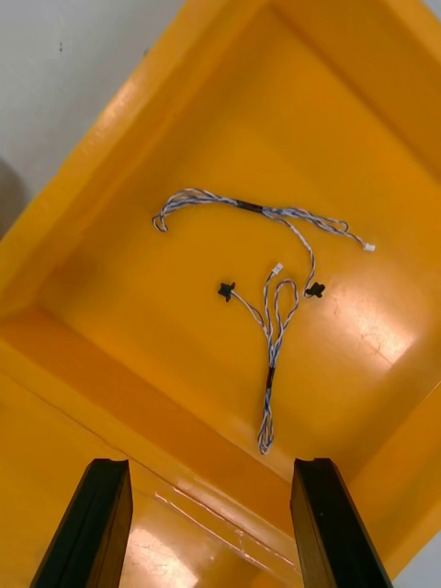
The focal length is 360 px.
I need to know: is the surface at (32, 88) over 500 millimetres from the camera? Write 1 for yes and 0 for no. 0
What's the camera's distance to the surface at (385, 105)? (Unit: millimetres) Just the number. 257
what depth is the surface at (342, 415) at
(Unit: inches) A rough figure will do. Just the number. 12
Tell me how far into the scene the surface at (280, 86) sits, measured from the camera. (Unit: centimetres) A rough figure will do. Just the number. 26
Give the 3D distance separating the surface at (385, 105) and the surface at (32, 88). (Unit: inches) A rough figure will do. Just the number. 10
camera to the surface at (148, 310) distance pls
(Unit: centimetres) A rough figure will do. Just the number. 27
